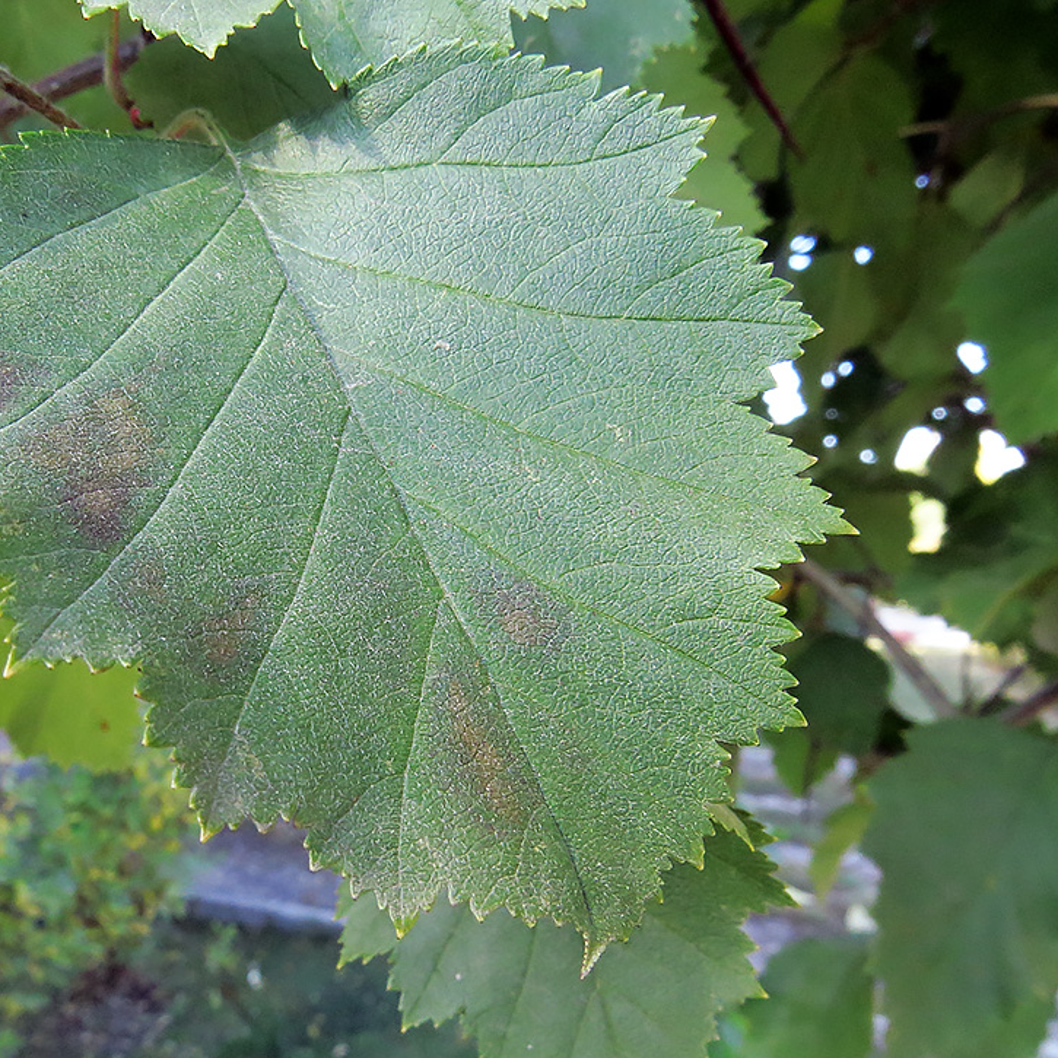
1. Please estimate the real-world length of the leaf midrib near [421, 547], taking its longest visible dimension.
86 millimeters.
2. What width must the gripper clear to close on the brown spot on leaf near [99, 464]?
11 millimeters.
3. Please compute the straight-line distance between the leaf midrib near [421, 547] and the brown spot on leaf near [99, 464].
32 millimeters.
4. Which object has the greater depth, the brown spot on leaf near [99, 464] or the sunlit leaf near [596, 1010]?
The sunlit leaf.
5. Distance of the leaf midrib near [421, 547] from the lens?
117 millimeters.
